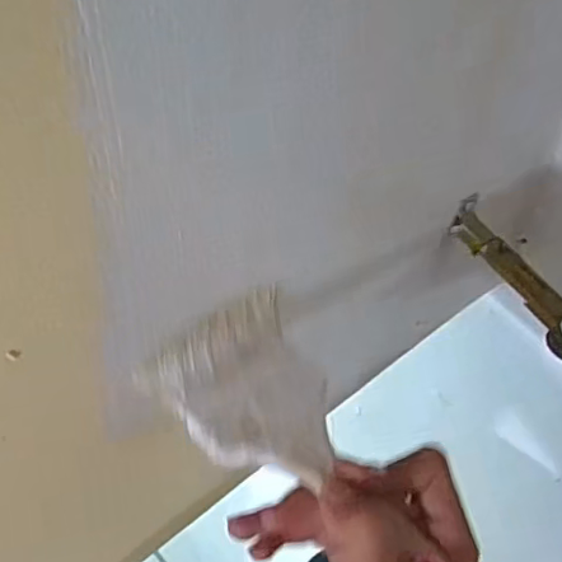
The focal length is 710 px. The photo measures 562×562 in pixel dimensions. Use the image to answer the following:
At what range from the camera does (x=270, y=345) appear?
1.300ft

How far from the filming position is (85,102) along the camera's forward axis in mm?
237

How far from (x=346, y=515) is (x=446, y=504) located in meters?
0.05

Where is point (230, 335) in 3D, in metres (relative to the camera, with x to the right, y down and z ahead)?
(-0.027, 0.028, 0.376)

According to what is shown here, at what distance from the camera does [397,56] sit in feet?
1.25

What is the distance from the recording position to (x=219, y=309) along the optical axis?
1.196 feet

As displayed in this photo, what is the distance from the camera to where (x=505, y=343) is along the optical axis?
713 millimetres

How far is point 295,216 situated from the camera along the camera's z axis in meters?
0.38

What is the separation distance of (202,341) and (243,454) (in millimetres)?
60

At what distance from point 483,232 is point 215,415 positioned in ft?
0.86

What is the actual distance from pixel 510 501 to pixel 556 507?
0.06m

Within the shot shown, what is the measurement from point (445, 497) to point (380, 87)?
8.34 inches

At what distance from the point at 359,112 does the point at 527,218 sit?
1.003ft

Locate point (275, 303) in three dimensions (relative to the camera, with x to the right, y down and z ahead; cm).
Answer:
(-0.3, 1.2, 39.5)

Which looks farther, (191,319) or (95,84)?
(191,319)

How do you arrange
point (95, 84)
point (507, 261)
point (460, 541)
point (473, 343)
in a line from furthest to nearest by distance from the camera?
point (473, 343), point (507, 261), point (460, 541), point (95, 84)

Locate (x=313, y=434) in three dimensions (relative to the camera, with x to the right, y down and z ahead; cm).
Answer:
(1.6, 7.6, 35.6)

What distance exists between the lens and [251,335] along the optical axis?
38.7 centimetres

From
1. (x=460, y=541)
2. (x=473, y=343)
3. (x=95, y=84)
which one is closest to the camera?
(x=95, y=84)

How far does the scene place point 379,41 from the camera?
0.37 metres

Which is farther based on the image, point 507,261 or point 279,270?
point 507,261

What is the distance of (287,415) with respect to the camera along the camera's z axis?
0.36 meters
